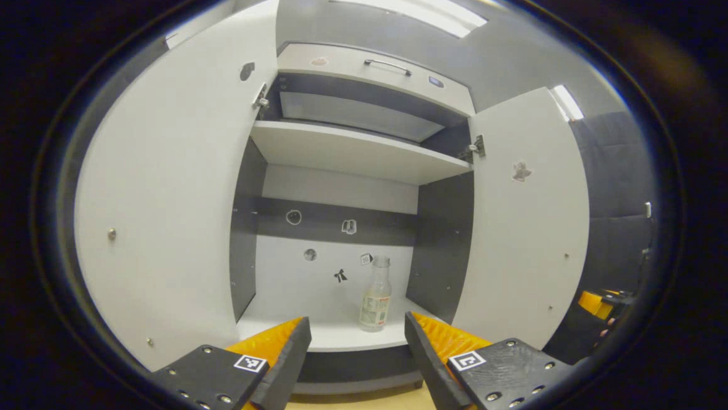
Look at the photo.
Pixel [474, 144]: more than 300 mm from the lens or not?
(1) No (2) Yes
(2) Yes

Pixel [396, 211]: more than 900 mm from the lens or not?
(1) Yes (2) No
(2) No

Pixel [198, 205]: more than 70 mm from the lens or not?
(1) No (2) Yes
(2) Yes

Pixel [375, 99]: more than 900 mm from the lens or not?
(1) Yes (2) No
(2) No

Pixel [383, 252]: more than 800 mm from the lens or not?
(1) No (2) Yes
(1) No

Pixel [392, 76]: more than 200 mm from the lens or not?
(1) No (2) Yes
(2) Yes

